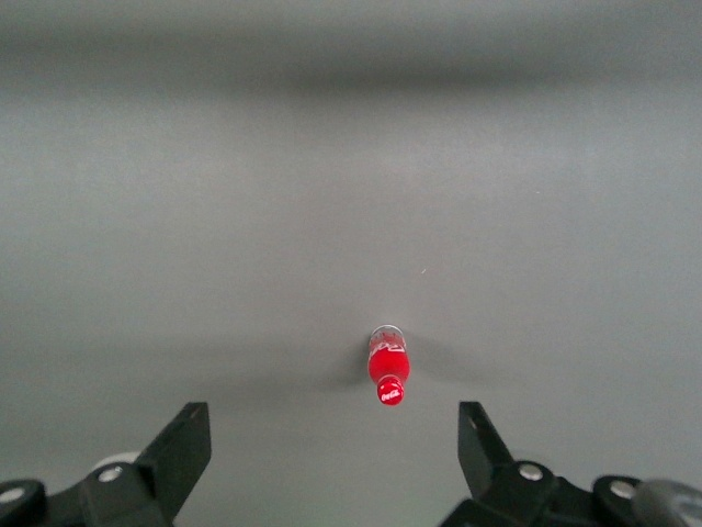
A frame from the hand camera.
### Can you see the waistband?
Nope.

### Locate the bottle with one point. It may not be in the frame, in which case answer "missing".
(388, 368)

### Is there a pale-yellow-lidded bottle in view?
Nope.

